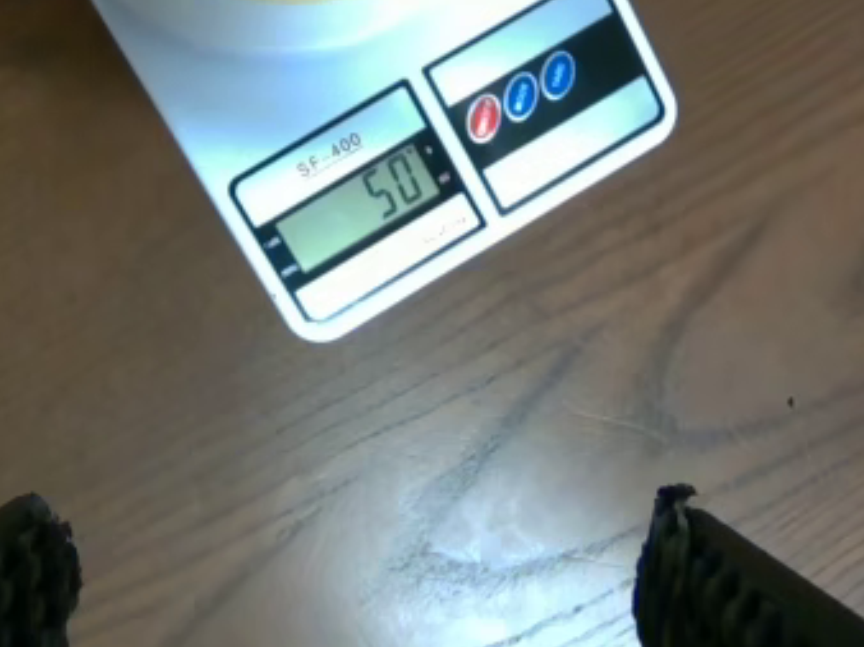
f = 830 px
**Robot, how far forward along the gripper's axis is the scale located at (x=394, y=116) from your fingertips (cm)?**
Close to 19.0 cm.

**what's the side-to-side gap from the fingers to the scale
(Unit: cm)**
Should be 1.0 cm to the right.

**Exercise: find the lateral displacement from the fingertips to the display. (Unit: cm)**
Should be 0.9 cm to the right.

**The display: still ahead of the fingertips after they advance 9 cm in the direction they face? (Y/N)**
Y

